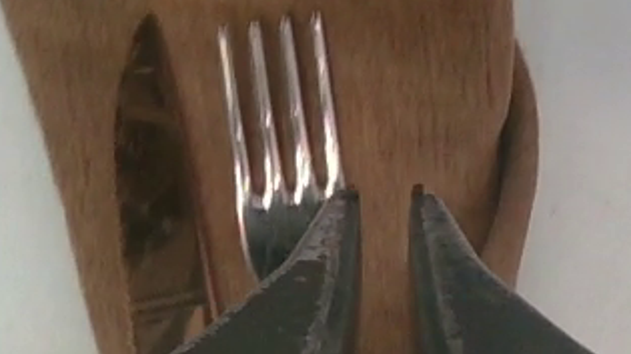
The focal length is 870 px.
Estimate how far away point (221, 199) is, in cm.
18.3
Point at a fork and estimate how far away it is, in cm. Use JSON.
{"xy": [277, 209], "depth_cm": 18.0}
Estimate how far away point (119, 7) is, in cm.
17.4
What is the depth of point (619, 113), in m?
0.230
